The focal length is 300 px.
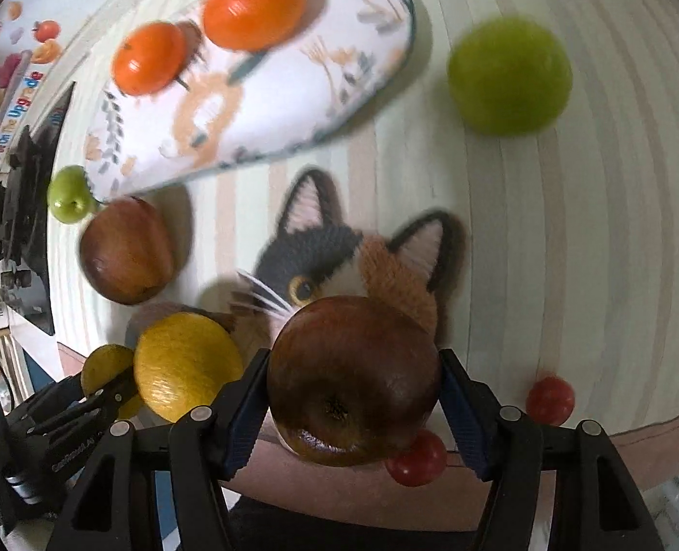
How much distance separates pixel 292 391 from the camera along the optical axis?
87mm

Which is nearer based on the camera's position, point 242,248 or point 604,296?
point 604,296

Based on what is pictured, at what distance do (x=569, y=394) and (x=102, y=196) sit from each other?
0.307 metres

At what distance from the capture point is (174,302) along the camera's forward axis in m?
0.175

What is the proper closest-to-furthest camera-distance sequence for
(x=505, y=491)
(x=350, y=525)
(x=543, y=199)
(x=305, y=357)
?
(x=505, y=491)
(x=305, y=357)
(x=543, y=199)
(x=350, y=525)

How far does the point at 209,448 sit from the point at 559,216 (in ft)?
0.524

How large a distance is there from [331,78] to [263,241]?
92 mm

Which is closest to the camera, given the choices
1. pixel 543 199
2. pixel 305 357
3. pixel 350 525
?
pixel 305 357

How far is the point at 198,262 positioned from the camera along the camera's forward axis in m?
0.167

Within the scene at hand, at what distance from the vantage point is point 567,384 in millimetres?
105

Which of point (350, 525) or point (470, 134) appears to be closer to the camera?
point (470, 134)

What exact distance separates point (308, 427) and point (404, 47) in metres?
0.164

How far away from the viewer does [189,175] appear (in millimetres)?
161

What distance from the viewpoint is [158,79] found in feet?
0.481

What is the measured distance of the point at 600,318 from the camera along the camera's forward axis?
0.339 feet

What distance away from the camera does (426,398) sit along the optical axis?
8.7 cm

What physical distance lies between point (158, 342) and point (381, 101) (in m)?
0.156

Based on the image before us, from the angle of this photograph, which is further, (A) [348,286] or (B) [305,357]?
(A) [348,286]

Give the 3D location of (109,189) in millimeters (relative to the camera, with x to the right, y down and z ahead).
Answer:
(-168, -62, 163)

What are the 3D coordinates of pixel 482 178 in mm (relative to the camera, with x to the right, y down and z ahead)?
(64, -44, 119)

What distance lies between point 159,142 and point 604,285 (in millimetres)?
278

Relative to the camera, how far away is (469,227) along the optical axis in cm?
12.2

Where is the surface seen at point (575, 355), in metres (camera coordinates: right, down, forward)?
(0.114, 0.039, 0.108)
